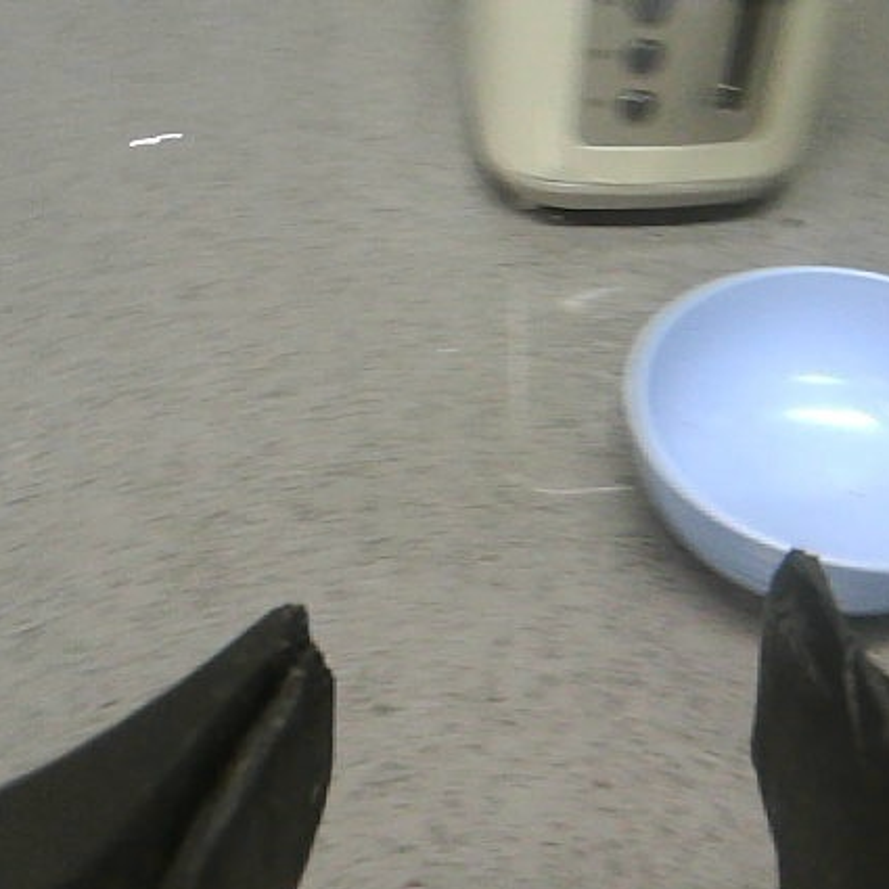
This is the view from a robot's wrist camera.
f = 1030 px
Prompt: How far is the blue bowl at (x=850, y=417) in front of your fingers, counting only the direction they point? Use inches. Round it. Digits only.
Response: 10

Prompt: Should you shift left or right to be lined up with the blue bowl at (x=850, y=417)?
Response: right

